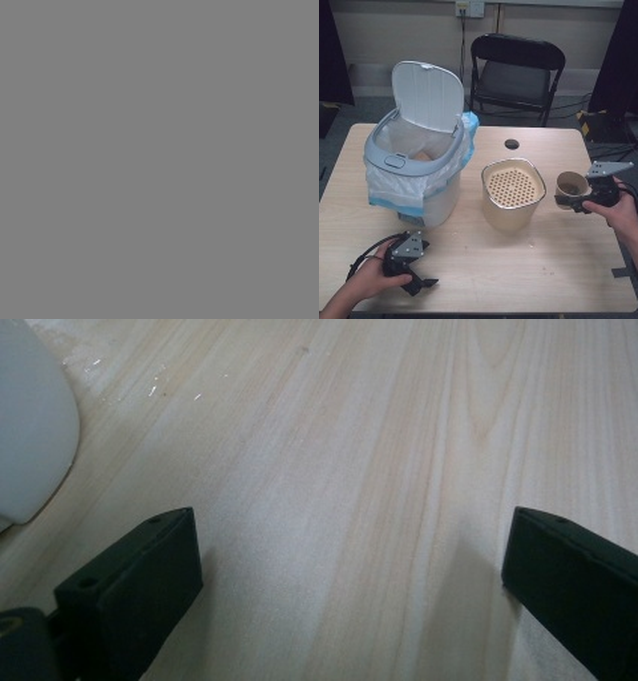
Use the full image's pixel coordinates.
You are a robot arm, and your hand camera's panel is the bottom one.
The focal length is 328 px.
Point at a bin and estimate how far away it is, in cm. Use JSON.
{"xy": [30, 433], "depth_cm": 9.5}
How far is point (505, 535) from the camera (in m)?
0.105
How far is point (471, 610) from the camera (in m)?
0.094
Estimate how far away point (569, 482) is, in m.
0.115
